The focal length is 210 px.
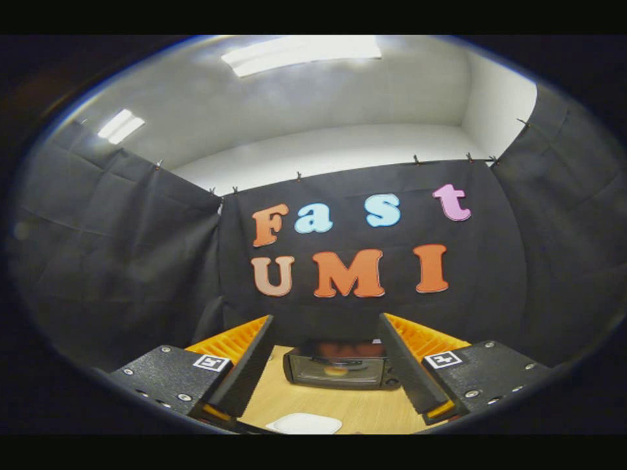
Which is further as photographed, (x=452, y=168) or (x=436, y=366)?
(x=452, y=168)

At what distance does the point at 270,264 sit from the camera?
127.6 cm

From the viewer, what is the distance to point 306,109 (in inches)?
87.16

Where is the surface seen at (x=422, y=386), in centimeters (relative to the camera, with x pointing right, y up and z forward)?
(4.4, -7.2, 5.7)

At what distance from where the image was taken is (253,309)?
4.068 feet

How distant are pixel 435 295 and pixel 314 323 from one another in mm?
673

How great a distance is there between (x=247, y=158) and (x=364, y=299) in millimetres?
2514

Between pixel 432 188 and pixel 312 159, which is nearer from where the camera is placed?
pixel 432 188

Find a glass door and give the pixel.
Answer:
(334,371)

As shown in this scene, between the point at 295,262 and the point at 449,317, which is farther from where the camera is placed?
the point at 295,262

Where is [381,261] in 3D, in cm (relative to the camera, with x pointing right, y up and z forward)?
(34.6, -15.5, 105.0)

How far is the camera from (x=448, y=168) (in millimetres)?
1092

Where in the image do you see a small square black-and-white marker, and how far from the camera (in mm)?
(211,362), 69 mm

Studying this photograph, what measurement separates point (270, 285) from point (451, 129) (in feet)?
10.189

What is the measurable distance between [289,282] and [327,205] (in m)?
0.565

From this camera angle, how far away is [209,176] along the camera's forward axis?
267.5 centimetres

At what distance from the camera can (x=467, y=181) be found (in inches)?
40.32

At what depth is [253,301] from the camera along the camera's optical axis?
4.125ft

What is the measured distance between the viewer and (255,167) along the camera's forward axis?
99.85 inches

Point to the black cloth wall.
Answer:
[119,261]
